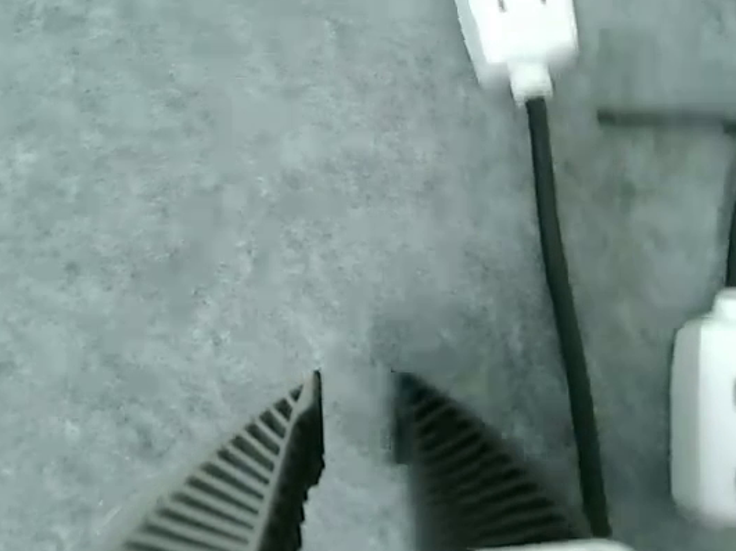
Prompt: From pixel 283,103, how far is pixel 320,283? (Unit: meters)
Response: 0.044 meters

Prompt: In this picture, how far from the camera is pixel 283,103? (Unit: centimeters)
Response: 15.1 centimeters

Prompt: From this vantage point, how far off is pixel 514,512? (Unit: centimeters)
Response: 8.3 centimeters

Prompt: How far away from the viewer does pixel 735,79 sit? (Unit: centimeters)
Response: 14.9 centimeters

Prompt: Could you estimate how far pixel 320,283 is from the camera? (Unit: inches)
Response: 5.9 inches

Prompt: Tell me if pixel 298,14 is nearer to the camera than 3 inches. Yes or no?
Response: no

